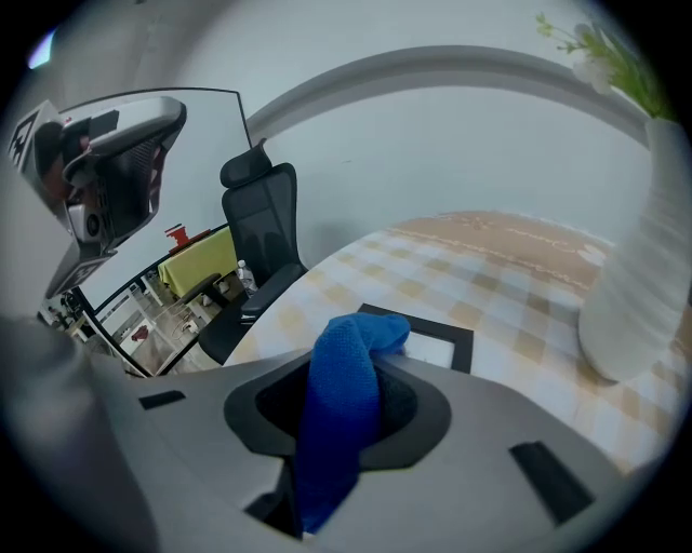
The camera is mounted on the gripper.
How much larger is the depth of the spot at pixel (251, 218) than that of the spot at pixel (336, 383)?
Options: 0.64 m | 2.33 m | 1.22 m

0.64 m

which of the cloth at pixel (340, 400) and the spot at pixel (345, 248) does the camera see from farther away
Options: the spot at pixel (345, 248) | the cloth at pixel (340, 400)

the spot at pixel (345, 248)

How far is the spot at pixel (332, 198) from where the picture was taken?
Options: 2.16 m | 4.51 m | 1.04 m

1.04 m

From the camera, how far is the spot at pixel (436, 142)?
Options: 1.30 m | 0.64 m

0.64 m

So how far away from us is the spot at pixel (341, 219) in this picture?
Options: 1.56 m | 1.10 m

1.10 m

